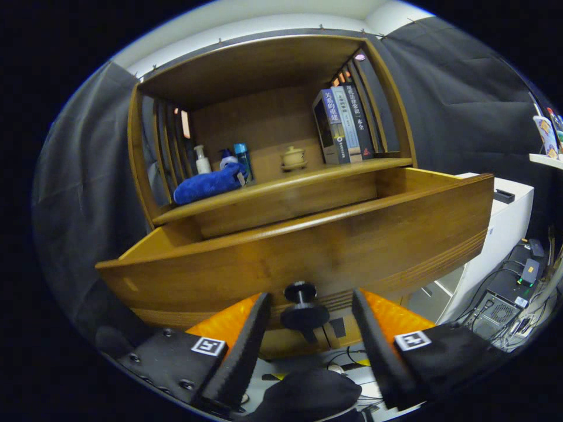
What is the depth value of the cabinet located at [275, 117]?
61.5 centimetres.
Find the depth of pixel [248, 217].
48.3 centimetres.
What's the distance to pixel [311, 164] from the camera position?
64.9 centimetres.
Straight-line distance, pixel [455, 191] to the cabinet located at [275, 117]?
63.8 centimetres.
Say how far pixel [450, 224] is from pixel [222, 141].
69.9 centimetres.
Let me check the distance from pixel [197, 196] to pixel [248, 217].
14.2 centimetres.
